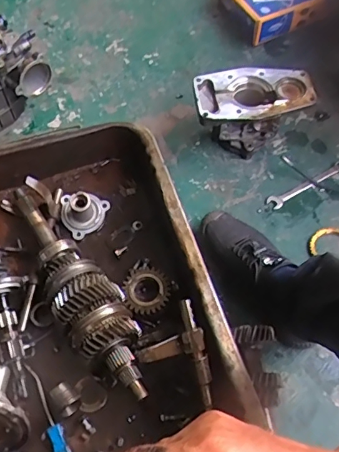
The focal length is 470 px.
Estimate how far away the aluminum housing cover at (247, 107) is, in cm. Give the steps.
Edges: (194, 98), (317, 98)
Real size ≈ 22.5 cm
Size in pixels = 317 - 194 = 123 px
Depth = focal length * real size / size in pixels = 470 * 22.5 / 123 = 86.0 cm
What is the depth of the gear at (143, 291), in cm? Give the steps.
Edges: (146, 266), (146, 315)
Real size ≈ 7.7 cm
Size in pixels = 315 - 266 = 49 px
Depth = focal length * real size / size in pixels = 470 * 7.7 / 49 = 73.9 cm
